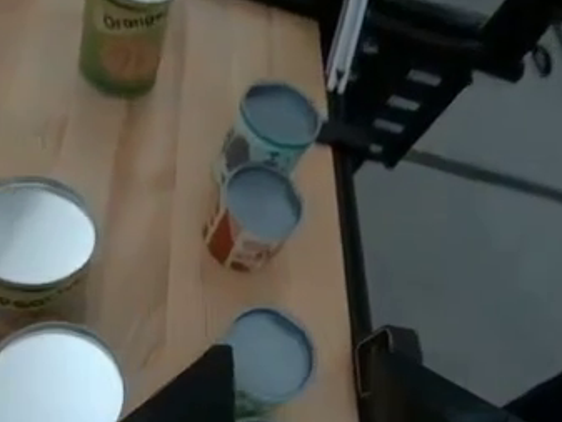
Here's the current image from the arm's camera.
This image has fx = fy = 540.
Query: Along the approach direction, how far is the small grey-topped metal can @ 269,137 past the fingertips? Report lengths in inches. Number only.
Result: 12.2
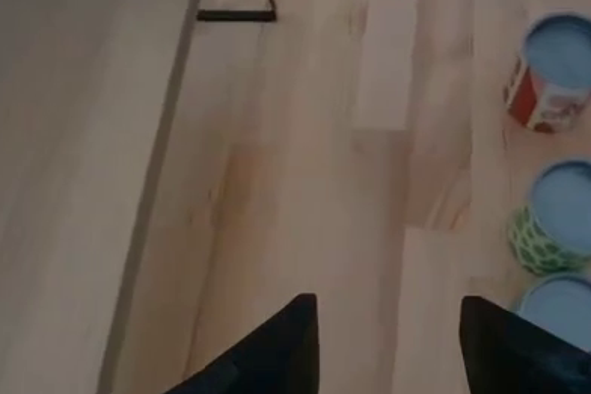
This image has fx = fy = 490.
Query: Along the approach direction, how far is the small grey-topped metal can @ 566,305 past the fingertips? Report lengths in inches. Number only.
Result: 6.8
